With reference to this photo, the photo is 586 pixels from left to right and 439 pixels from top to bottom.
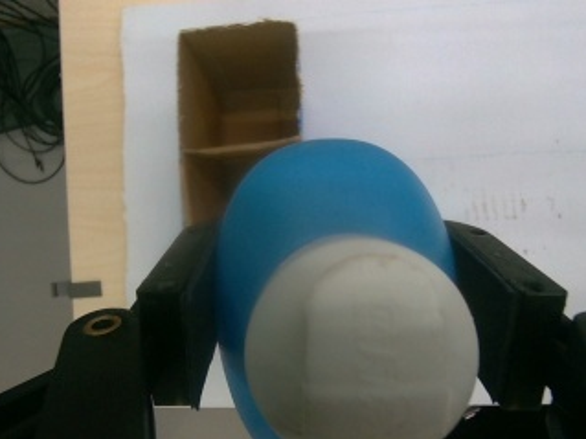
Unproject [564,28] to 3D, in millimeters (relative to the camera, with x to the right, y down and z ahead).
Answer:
(319, -225, 466)

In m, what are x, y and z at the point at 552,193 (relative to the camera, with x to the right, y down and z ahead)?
(0.305, -0.030, 0.467)

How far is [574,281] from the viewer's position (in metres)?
0.474

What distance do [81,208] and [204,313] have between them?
525mm

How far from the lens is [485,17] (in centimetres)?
47.1

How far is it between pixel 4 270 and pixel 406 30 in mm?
1419

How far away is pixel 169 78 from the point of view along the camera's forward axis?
51.2 cm

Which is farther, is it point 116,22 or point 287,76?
point 116,22

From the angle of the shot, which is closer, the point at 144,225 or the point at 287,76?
the point at 287,76

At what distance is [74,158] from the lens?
1.748ft

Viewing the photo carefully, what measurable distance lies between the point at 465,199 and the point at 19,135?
142.5cm

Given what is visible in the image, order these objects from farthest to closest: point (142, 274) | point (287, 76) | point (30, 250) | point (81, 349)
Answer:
1. point (30, 250)
2. point (142, 274)
3. point (287, 76)
4. point (81, 349)

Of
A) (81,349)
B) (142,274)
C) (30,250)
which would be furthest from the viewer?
(30,250)

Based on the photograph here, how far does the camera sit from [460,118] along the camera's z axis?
46.7 centimetres

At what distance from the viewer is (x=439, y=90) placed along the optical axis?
46.9 centimetres

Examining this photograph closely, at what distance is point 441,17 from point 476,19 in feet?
0.134

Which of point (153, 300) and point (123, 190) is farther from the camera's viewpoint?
point (123, 190)

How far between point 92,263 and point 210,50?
33.4cm

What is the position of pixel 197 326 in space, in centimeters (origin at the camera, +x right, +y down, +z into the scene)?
(-1.8, 2.0, 7.6)

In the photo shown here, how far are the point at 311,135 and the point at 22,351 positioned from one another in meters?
1.324

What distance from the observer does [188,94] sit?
341mm

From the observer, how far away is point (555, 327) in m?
0.071

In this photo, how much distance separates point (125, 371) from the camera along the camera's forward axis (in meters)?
0.057
